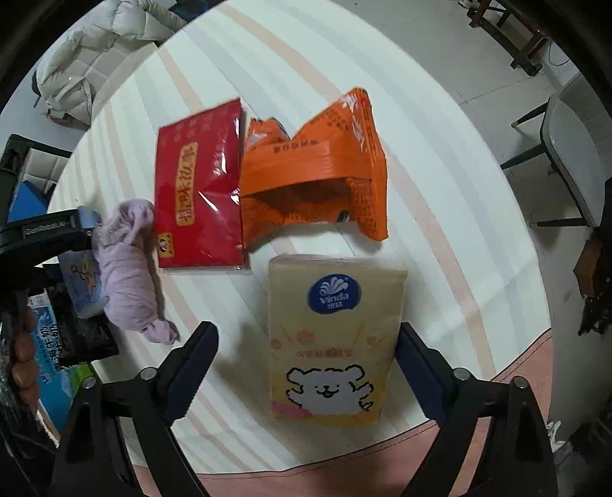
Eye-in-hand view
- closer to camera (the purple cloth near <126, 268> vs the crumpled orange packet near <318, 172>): the crumpled orange packet
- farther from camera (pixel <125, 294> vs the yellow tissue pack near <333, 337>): pixel <125, 294>
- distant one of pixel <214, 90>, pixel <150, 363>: pixel <150, 363>
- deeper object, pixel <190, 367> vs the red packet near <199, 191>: the red packet near <199, 191>
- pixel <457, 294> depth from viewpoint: 12 centimeters
